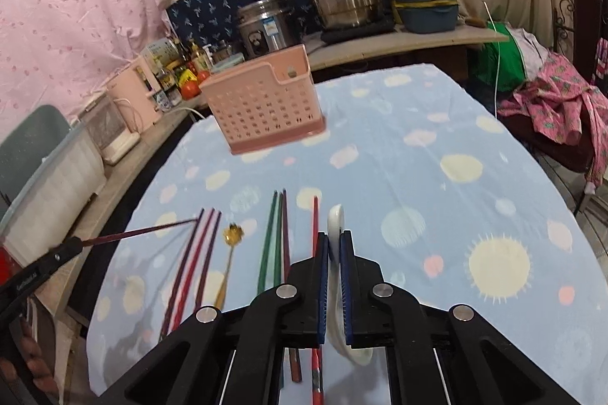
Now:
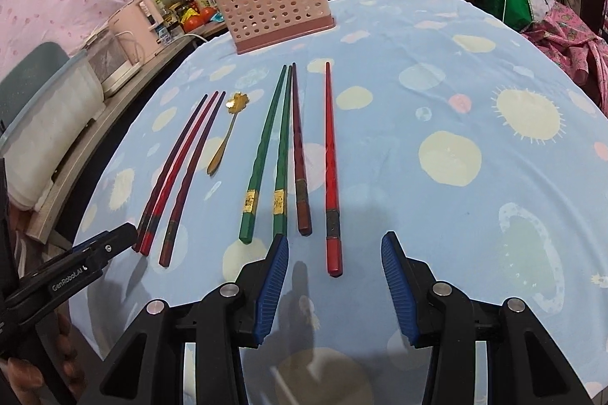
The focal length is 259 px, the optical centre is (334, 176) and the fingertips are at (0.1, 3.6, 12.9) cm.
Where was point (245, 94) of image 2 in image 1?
[239, 226]
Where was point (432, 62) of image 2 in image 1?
[415, 204]
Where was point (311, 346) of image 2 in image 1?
out of view
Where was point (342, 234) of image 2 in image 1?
[323, 387]
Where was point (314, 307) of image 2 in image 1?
out of view
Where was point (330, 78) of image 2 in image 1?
[318, 220]
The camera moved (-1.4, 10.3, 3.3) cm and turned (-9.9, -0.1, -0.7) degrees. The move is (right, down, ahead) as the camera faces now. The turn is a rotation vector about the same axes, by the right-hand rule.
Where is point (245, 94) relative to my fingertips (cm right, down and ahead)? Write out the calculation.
Same point in image 1: (239, 226)
Lens distortion: too large to triangulate
Depth by eye ≈ 27.3 cm
Right of the camera ≈ -10.2 cm
Down from the camera ≈ -9.4 cm
From the fingertips = (right, down, depth) − fingertips = (-10.2, -9.4, 27.3) − (0.1, 3.6, 12.9) = (-10.3, -13.0, 14.4) cm
Between the fingers? no
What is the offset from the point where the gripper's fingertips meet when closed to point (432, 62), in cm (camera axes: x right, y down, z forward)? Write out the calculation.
Same point in image 1: (415, 204)
Lens distortion: too large to triangulate
Depth by eye ≈ 23.8 cm
Right of the camera ≈ 10.3 cm
Down from the camera ≈ -12.0 cm
From the fingertips = (right, down, depth) − fingertips = (10.3, -12.0, 23.8) − (0.1, 3.6, 12.9) = (10.2, -15.6, 10.9) cm
Between the fingers? no
